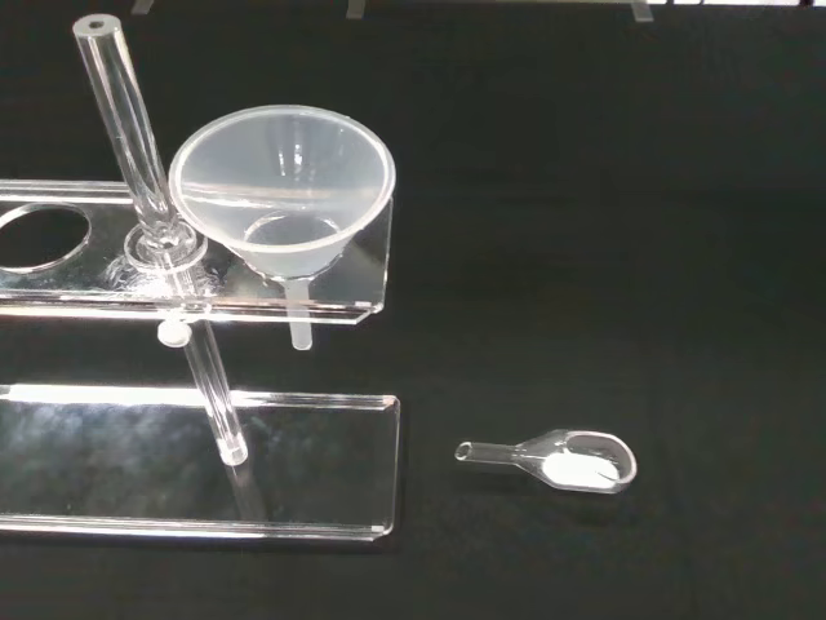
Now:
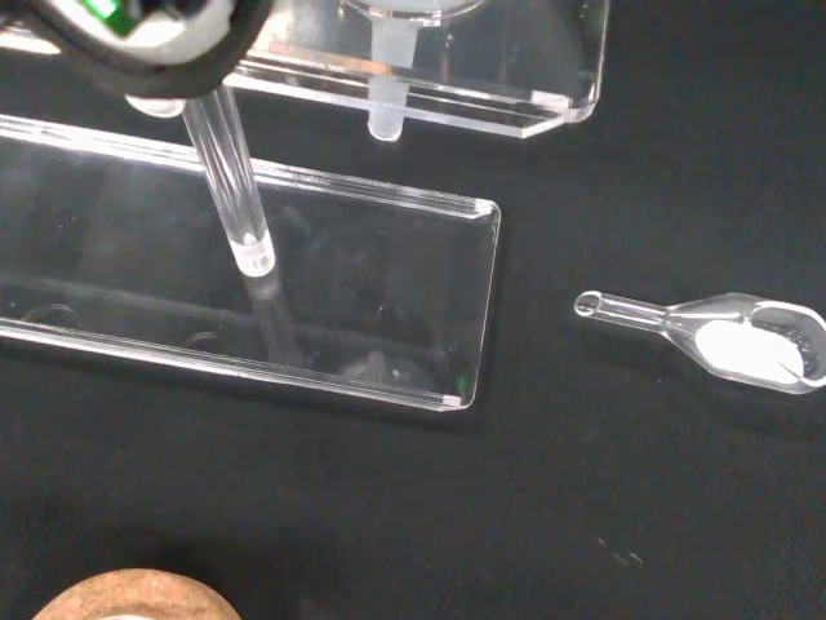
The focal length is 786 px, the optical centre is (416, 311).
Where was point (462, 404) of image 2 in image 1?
[385, 530]
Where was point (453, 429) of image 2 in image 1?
[381, 552]
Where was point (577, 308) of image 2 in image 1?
[457, 455]
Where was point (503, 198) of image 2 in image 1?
[400, 392]
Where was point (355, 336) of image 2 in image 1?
[307, 496]
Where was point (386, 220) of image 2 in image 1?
[323, 417]
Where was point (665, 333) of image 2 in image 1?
[518, 464]
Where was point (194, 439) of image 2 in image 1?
[197, 582]
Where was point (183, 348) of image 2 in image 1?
[187, 520]
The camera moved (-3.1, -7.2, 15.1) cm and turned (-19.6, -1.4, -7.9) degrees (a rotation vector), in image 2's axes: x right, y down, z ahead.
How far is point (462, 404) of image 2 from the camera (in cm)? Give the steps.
Same point in image 1: (385, 530)
Lens distortion: small
Corrected for the turn = (385, 530) rotated by (19.6, 1.4, 7.9) degrees = (395, 252)
Disparity in y = 252 - 404 = -152 px
Pixels from centre = 252 - 311 = -59 px
Depth = (focal length * move down - pixels from centre * move ahead) / disparity = (786 * (-7.2) - (-59) * 15.1) / (-152) = (-5659.2 - (-890.9)) / (-152) = -4768.3 / (-152) = 31.4 cm
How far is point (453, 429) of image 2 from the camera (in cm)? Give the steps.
Same point in image 1: (381, 552)
Lens distortion: small
Corrected for the turn = (381, 552) rotated by (19.6, 1.4, 7.9) degrees = (388, 271)
Disparity in y = 271 - 429 = -158 px
Pixels from centre = 271 - 311 = -40 px
Depth = (focal length * move down - pixels from centre * move ahead) / disparity = (786 * (-7.2) - (-40) * 15.1) / (-158) = (-5659.2 - (-604)) / (-158) = -5055.2 / (-158) = 32.0 cm
